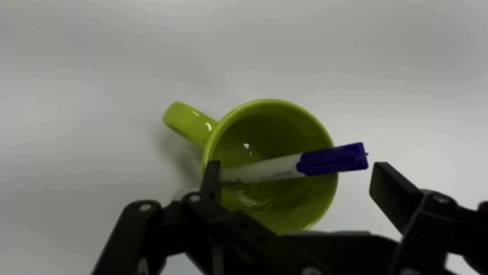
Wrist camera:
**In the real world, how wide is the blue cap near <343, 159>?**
1.4 centimetres or so.

